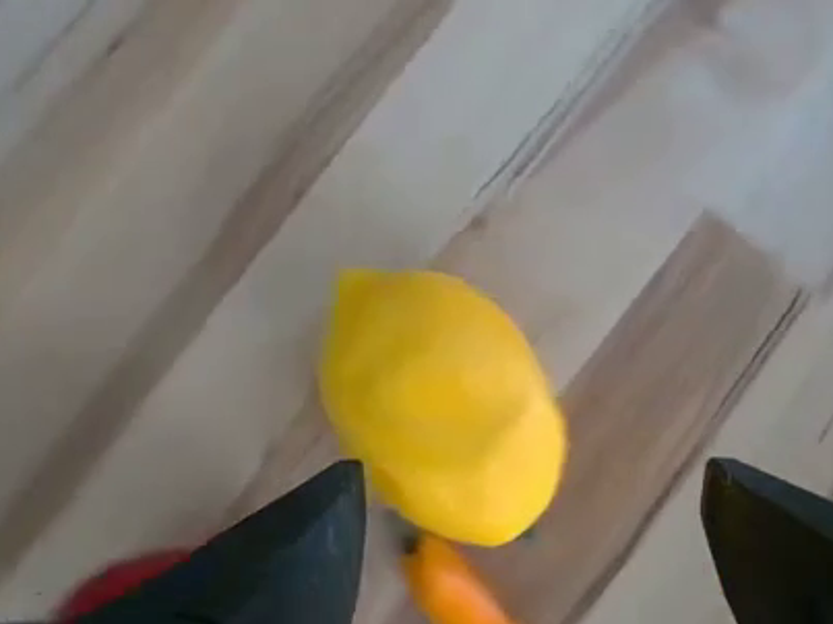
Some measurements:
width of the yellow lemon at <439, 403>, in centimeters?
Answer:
5
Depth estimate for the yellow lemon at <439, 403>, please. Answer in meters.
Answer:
0.14
